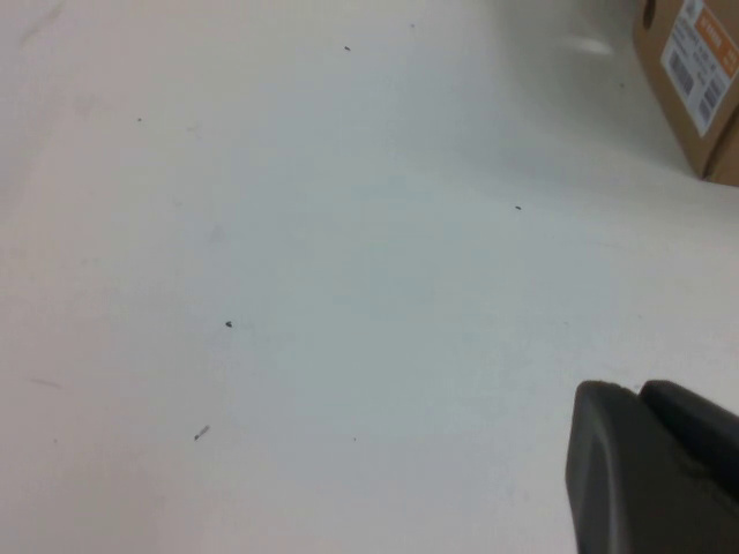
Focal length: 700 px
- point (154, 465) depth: 232 millimeters.
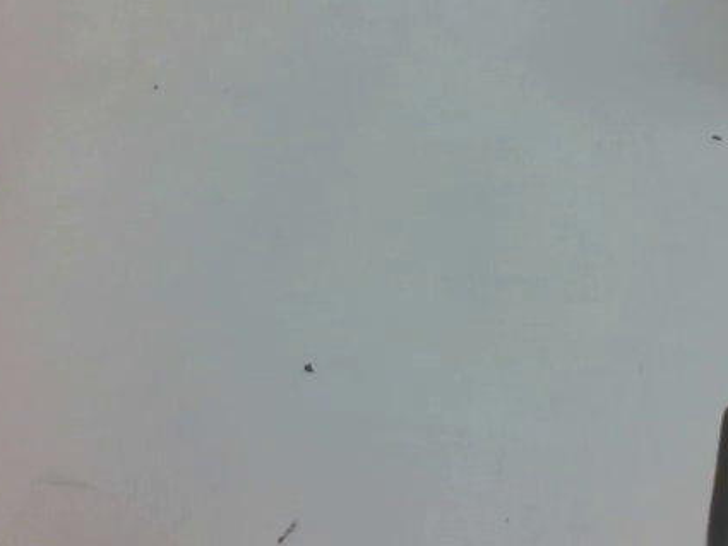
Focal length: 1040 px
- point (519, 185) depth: 342 millimeters.
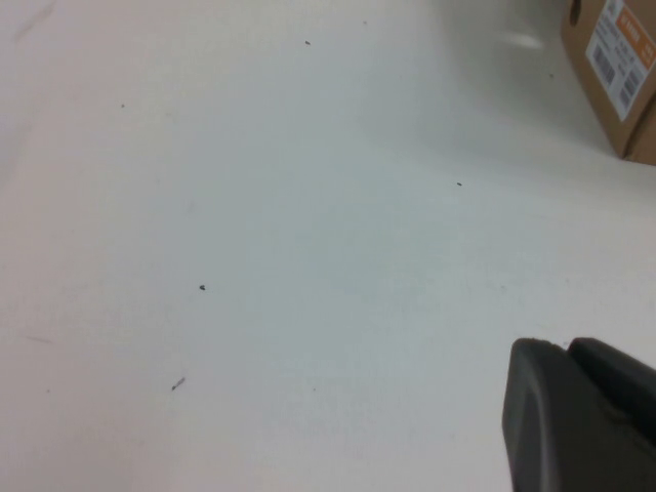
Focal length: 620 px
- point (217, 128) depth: 373 millimeters.
